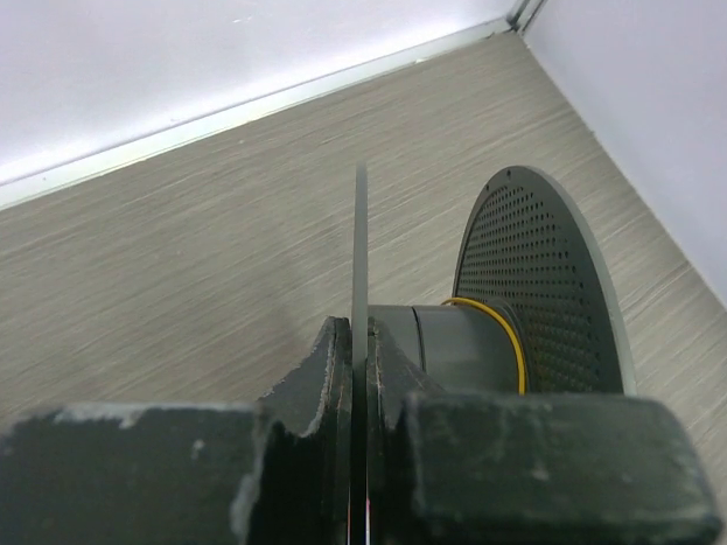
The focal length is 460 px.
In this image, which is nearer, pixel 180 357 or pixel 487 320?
pixel 487 320

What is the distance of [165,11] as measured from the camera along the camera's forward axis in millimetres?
394

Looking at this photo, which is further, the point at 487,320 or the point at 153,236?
the point at 153,236

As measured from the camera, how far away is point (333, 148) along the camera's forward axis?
0.54m

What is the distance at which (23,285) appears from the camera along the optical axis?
421mm

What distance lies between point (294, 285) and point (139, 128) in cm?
24.4

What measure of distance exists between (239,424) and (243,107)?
55.8 cm

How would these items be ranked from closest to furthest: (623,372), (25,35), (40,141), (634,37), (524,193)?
(623,372) → (524,193) → (25,35) → (40,141) → (634,37)

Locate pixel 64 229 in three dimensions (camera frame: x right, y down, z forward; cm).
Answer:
(-29.2, -4.2, 44.5)

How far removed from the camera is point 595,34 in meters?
0.61

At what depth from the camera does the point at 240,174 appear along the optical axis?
0.50 m

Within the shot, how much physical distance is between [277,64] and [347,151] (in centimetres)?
12.7

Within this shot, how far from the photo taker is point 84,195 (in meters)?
0.46

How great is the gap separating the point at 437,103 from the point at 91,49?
15.19 inches

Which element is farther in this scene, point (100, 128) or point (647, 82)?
point (647, 82)

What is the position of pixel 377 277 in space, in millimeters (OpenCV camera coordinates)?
(15, 5, 493)

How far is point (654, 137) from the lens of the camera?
603mm

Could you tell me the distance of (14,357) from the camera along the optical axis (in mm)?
400

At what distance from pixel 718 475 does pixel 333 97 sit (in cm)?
61.6

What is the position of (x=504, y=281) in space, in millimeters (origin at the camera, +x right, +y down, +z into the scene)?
(61, 4, 198)

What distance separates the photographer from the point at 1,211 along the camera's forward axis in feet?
1.44

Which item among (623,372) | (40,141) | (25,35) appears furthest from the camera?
(40,141)

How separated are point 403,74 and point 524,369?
51.8 centimetres
